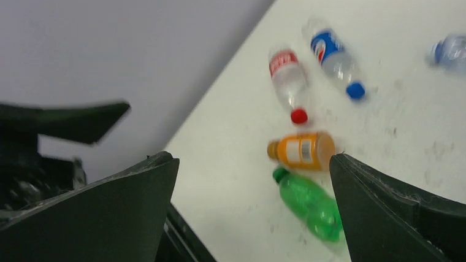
Is the green bottle at pixel (313, 205) inside a full-height crop that spans from the image's left edge to the gripper?
No.
From the camera's view, if a tape measure were pulled out from the gripper to reach the green cap at pixel (280, 172), which way would it extend, left or right?
Right.
If the gripper needs to reach the green cap at pixel (280, 172), does it go right or left from the camera's viewpoint?
Right.
Which direction should the red-capped bottle at pixel (287, 73) be pushed, away from the camera or toward the camera, so it ends up the same distance from the lens as the green bottle at pixel (313, 205)?
Toward the camera.
